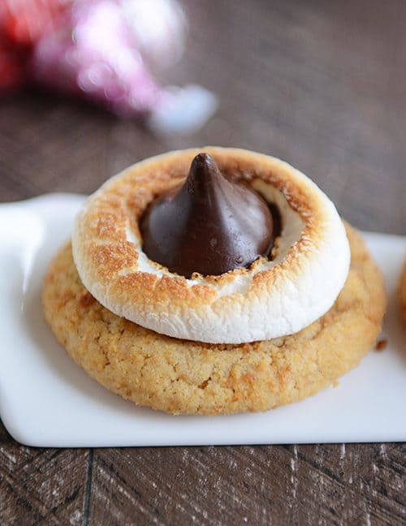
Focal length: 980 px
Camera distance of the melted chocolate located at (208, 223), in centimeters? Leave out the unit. 16.6
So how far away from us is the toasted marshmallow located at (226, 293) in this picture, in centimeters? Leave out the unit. 16.2
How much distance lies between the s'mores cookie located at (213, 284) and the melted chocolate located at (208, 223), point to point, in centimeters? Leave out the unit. 1.1
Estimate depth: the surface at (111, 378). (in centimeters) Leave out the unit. 16.4
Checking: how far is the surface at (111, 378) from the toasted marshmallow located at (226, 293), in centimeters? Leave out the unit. 2.4
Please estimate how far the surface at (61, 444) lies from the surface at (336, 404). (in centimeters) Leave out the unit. 4.7
